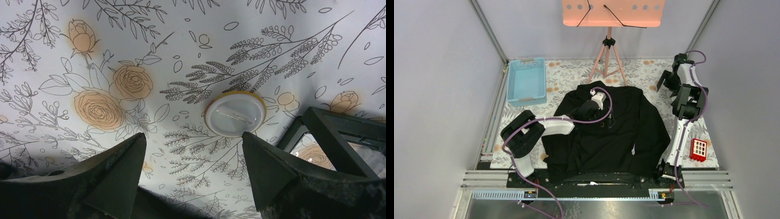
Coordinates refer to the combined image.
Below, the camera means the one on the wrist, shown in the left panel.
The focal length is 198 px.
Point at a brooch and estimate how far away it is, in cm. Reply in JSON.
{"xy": [235, 114], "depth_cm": 13.8}
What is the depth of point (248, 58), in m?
0.117
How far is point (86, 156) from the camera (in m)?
0.187
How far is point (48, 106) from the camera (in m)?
0.152
